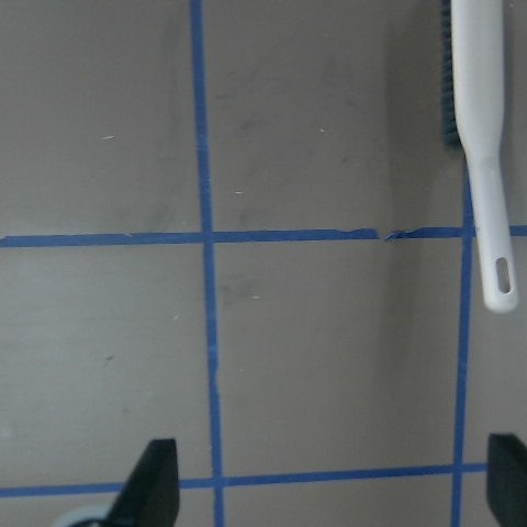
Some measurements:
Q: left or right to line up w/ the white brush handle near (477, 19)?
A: Right
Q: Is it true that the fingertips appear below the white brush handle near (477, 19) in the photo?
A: Yes
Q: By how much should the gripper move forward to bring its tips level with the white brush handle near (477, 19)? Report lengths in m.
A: 0.249 m
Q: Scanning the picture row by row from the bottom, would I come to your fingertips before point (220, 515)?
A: No
